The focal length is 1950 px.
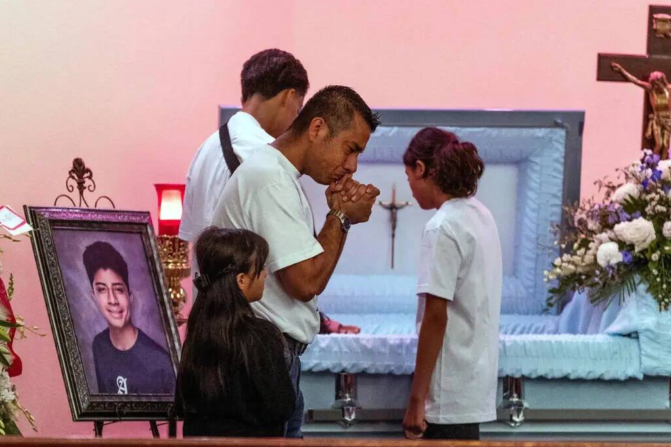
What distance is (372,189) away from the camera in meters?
4.75

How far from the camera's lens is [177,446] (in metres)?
1.01

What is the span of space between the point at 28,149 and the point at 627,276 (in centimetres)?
251

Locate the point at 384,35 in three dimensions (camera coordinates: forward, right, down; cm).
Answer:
(1217, 30, -117)

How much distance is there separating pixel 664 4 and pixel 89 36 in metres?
5.01

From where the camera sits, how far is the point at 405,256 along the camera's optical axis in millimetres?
10819

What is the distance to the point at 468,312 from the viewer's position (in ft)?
20.6

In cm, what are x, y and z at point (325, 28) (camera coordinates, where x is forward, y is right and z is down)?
(1210, -6, -121)

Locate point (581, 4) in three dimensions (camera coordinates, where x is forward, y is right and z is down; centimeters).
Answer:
(1239, 156, -139)

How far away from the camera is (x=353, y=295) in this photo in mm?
10514

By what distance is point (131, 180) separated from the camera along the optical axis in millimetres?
9284

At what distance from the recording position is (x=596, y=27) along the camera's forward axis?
12.4 meters

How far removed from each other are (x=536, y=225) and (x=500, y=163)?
449mm

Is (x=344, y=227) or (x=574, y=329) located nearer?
(x=344, y=227)

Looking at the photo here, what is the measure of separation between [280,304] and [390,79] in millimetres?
7547

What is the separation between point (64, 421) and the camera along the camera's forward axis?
327 inches

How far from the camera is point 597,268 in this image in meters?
8.36

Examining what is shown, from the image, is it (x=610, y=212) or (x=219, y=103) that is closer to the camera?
(x=610, y=212)

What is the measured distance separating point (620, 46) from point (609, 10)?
24 centimetres

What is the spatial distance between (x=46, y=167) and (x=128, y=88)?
110cm

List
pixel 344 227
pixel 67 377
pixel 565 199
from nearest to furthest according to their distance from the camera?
1. pixel 344 227
2. pixel 67 377
3. pixel 565 199

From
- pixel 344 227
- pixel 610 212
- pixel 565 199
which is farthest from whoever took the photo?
pixel 565 199

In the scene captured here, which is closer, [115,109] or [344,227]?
[344,227]
